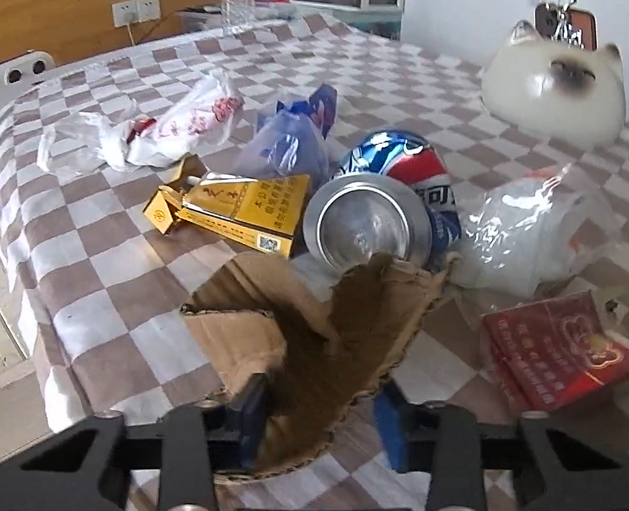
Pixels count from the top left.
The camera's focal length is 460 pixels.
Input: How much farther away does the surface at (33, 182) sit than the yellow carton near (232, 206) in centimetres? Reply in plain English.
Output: Around 9.2 centimetres, I think.
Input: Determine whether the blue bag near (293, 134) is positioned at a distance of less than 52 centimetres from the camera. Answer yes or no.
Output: Yes
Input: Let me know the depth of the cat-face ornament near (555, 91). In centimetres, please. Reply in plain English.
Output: 40.7 centimetres or so.
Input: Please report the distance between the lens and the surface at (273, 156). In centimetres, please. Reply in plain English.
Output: About 27.4 centimetres from the camera.
